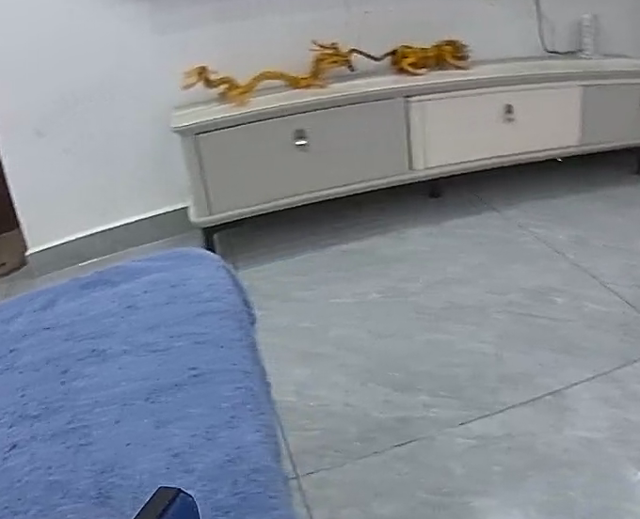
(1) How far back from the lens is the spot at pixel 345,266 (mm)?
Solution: Maybe 1500 mm.
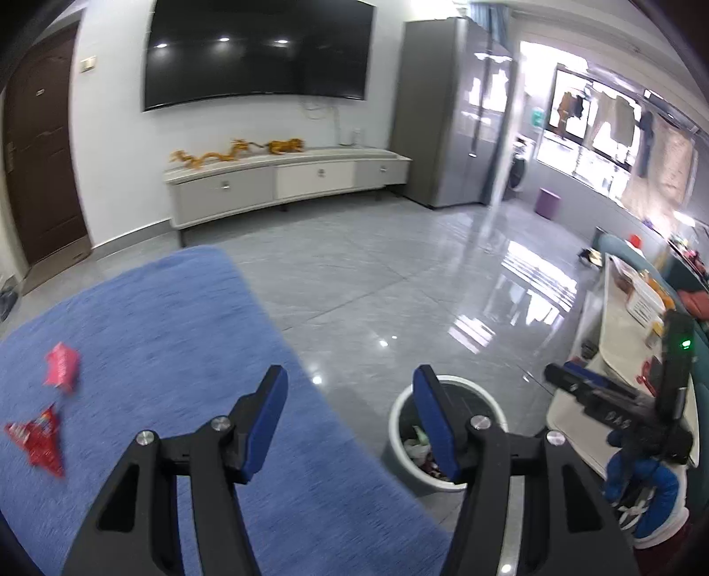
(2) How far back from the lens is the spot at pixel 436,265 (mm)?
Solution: Maybe 1418 mm.
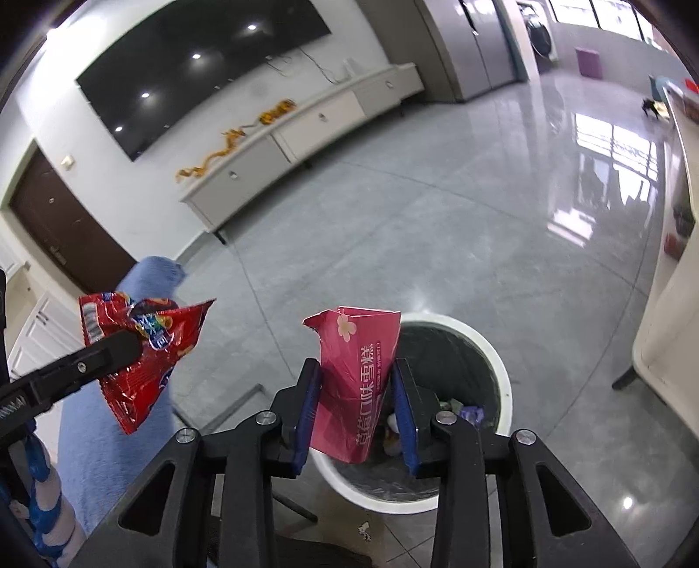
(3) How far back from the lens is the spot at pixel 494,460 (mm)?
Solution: Maybe 64 mm.
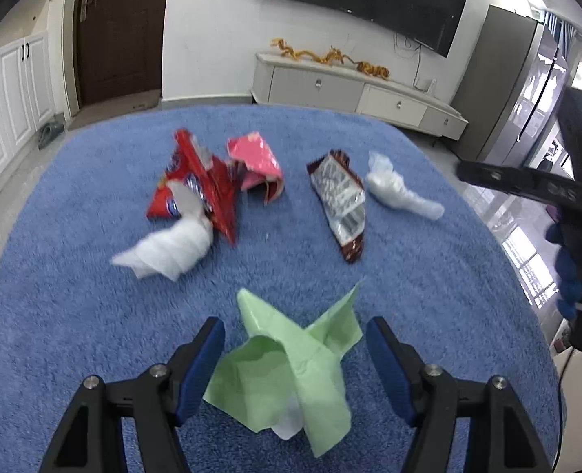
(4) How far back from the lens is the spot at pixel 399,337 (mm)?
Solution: Maybe 151 mm.
